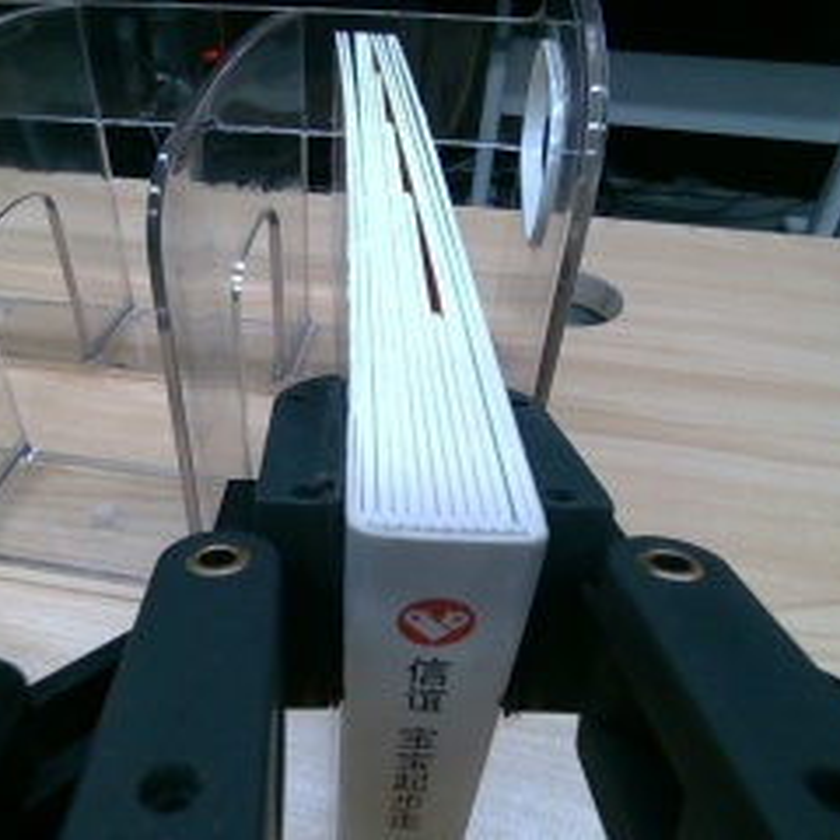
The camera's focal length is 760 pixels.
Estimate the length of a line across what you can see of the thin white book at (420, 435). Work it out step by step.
Real span ≈ 1.8 cm
Edge pixels: (348, 435), (519, 435)
Span in pixels = 519 - 348 = 171 px
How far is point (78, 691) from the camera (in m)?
0.07
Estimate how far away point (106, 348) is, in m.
0.31
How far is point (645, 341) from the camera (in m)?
0.32
